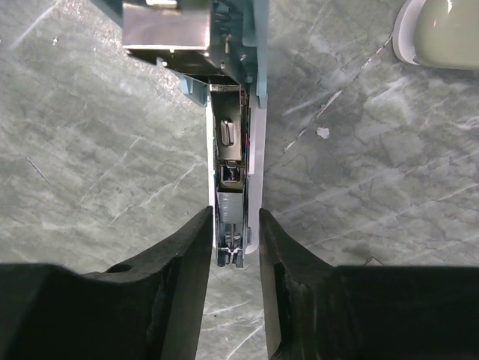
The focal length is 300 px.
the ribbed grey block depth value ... 143 millimeters
